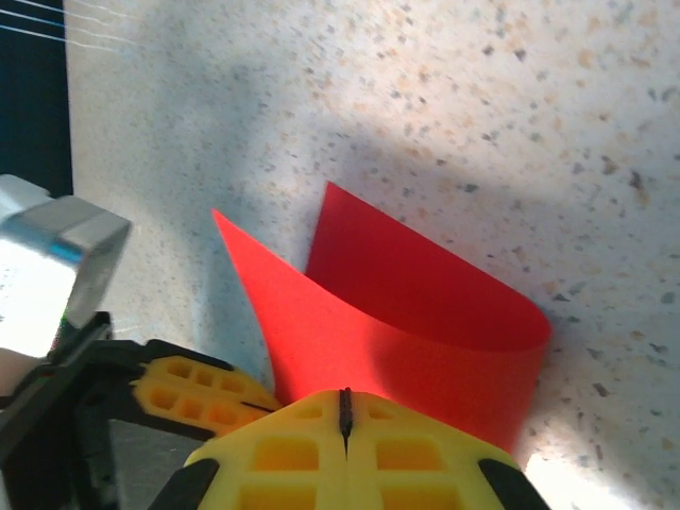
Q: Work out whether pixel [543, 74] or pixel [329, 31] is the more distant one.
A: Pixel [329, 31]
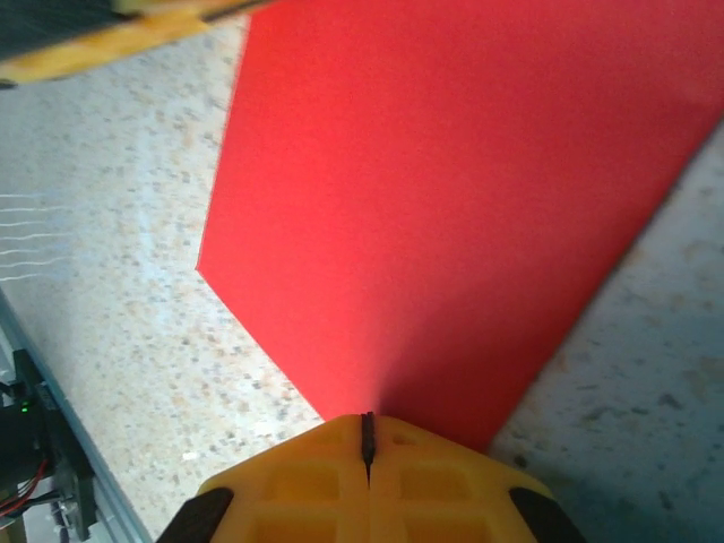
Q: Work out whether pixel [519, 381] or pixel [289, 34] is the more distant one.
A: Pixel [289, 34]
